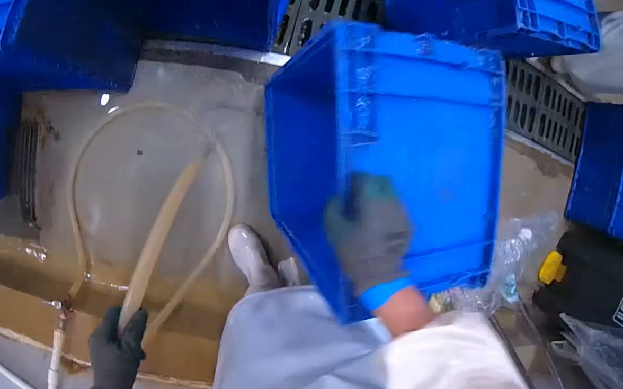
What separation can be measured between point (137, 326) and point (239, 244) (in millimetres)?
605

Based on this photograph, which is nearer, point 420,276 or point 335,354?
point 420,276

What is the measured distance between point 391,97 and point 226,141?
0.65m

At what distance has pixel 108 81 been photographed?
811mm

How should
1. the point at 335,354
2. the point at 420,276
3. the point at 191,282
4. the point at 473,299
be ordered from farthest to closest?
the point at 473,299
the point at 191,282
the point at 335,354
the point at 420,276

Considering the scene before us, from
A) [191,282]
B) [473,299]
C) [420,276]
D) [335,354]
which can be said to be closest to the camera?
[420,276]

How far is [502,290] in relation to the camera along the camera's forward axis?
995mm

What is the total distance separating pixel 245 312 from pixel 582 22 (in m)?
0.94

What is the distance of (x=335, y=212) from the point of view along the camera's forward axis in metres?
0.36

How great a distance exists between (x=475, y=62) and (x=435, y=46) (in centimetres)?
7.5

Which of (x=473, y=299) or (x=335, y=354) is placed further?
(x=473, y=299)

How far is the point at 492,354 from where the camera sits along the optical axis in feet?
0.83

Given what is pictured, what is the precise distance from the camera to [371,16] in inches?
36.43

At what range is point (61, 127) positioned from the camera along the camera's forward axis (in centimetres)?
81.4

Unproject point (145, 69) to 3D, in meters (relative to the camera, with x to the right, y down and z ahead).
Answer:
(-0.491, -0.382, 0.825)

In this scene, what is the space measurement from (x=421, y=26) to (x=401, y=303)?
103.0 centimetres

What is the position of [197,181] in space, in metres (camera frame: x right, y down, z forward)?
(-0.341, -0.045, 0.935)

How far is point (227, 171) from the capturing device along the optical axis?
36.66 inches

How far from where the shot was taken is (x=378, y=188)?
33.2 centimetres

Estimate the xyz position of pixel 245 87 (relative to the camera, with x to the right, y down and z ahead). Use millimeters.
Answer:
(-191, -310, 893)

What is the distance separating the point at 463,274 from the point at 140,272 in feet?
1.49

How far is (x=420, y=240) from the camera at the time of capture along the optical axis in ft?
1.38
